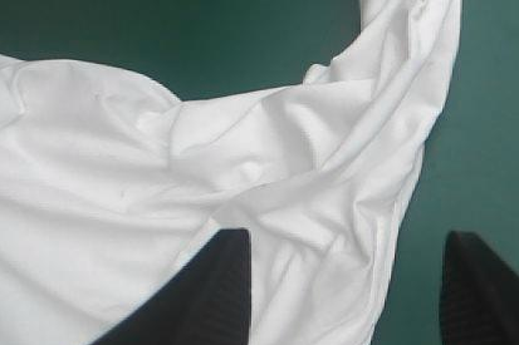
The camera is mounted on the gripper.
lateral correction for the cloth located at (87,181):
Left
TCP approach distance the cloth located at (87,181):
25.1cm
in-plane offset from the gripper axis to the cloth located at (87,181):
16.2cm to the left, 10.8cm down
